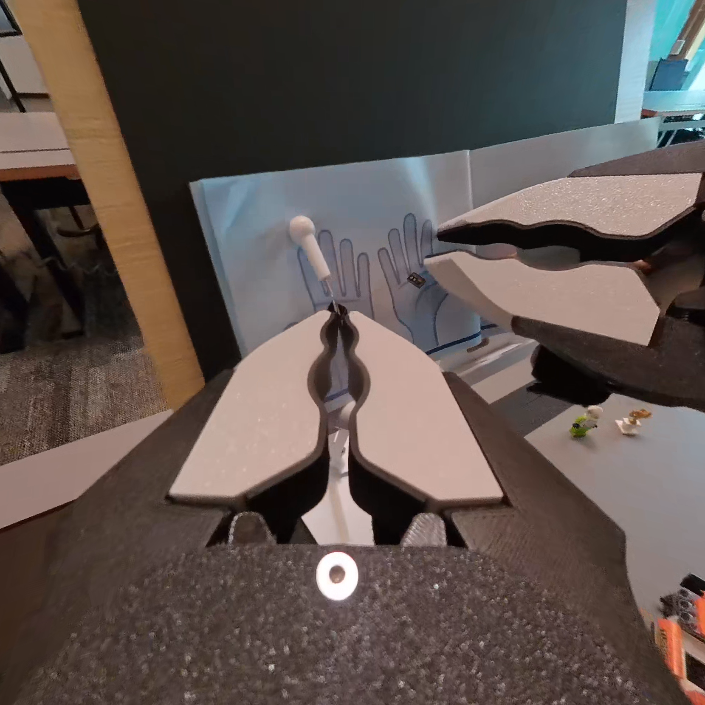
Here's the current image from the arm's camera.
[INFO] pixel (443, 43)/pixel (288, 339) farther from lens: pixel (443, 43)
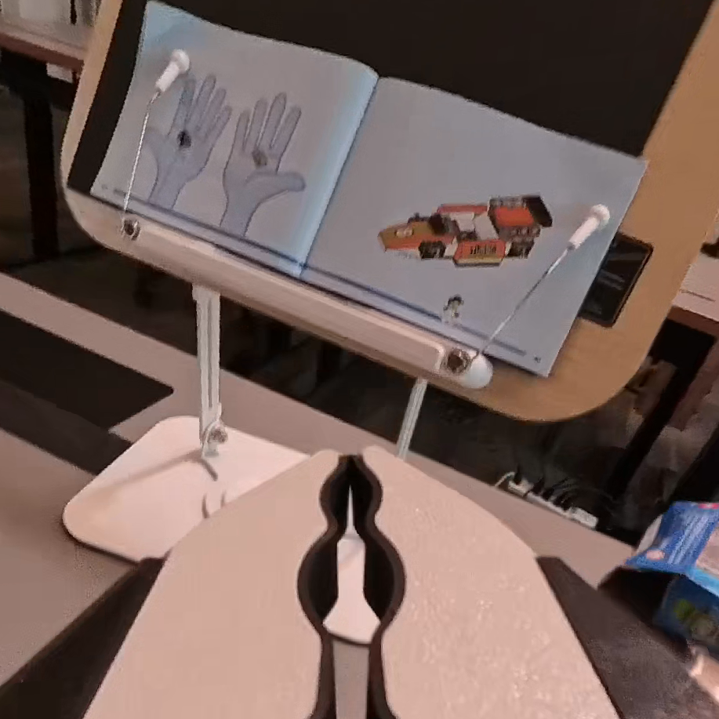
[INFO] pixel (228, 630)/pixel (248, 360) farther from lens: pixel (248, 360)
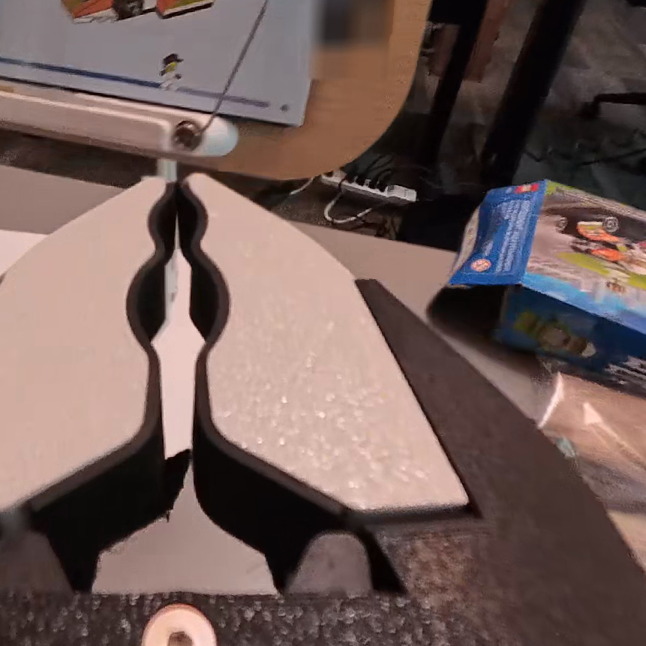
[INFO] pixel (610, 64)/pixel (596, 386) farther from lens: pixel (610, 64)
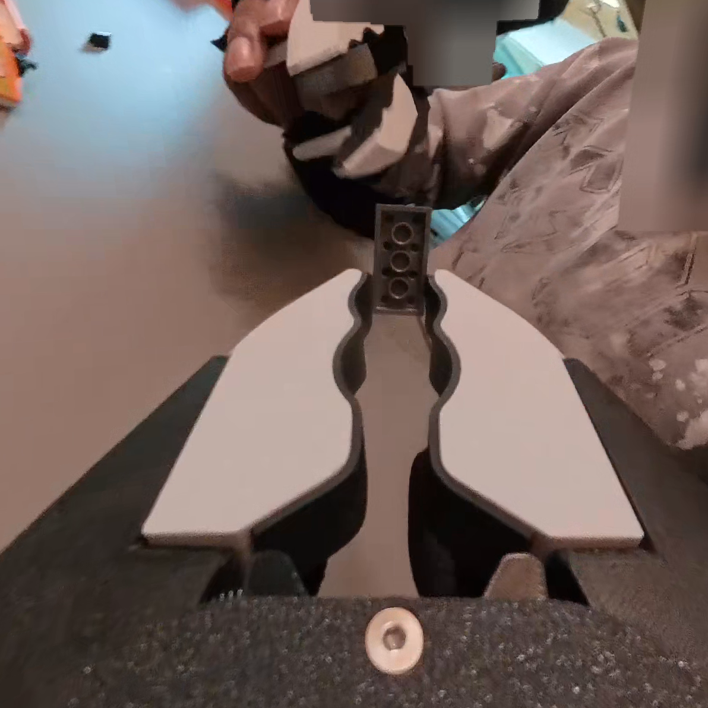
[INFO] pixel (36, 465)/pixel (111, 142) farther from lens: pixel (111, 142)
